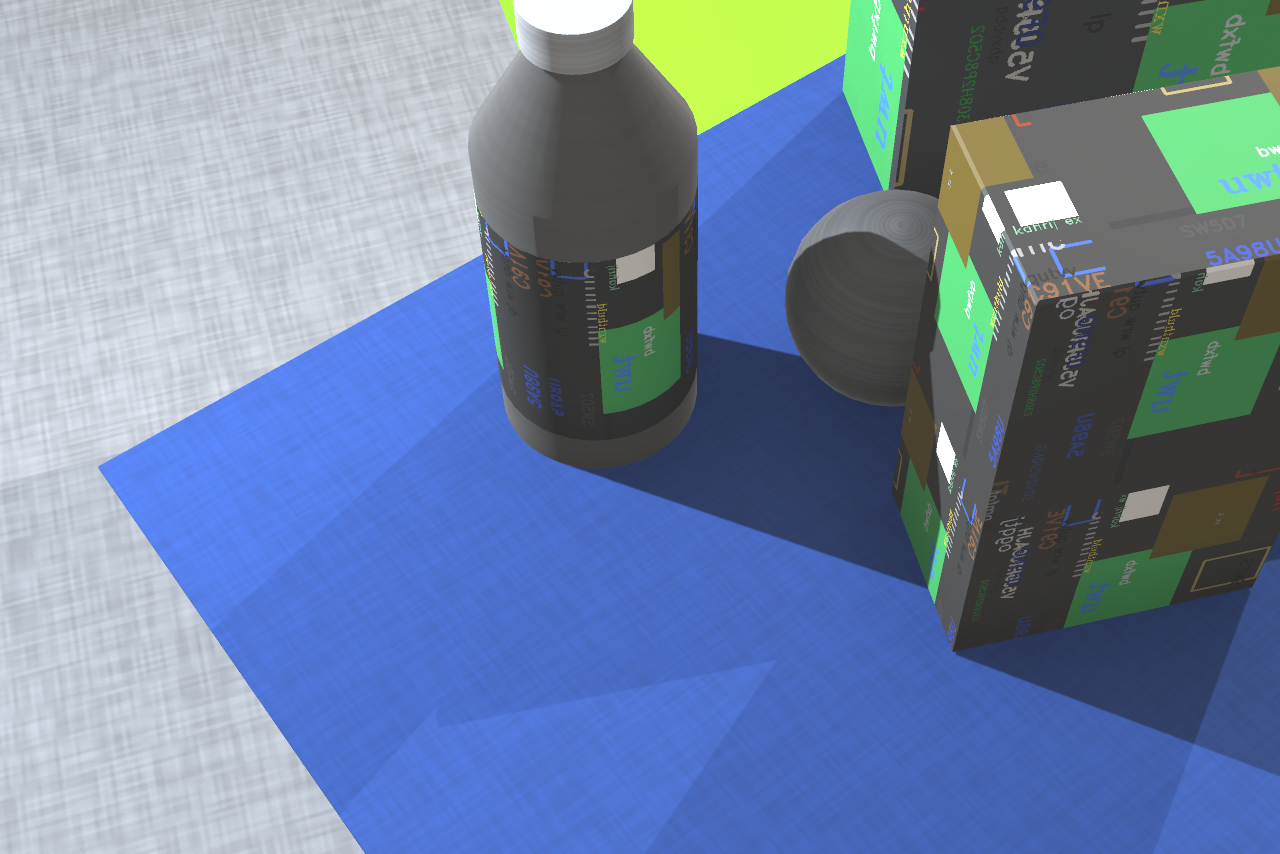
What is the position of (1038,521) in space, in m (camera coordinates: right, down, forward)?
(0.104, 0.025, 0.462)

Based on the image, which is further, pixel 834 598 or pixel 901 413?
pixel 901 413

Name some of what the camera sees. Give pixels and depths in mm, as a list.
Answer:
- box (1098, 361): 409 mm

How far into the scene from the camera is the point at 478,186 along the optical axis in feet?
1.56

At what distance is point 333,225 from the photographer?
1.51 metres

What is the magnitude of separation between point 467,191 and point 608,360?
104.6 centimetres

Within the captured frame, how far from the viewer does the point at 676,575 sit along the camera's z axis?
0.53 m

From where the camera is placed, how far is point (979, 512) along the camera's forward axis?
1.503ft

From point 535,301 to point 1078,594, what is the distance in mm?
174

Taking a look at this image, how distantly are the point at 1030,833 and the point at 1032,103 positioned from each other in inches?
9.59

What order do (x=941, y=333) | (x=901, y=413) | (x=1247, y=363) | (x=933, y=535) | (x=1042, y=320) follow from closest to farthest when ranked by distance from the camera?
1. (x=1042, y=320)
2. (x=1247, y=363)
3. (x=941, y=333)
4. (x=933, y=535)
5. (x=901, y=413)

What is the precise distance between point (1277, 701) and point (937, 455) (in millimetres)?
121

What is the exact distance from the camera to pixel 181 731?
4.035 ft

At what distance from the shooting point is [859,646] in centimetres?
51.4

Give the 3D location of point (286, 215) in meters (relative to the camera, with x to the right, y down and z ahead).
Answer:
(-0.303, -0.181, 1.519)

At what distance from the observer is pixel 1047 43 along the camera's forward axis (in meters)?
0.57

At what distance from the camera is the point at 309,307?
145.7cm

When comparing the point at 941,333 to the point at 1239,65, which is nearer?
the point at 941,333
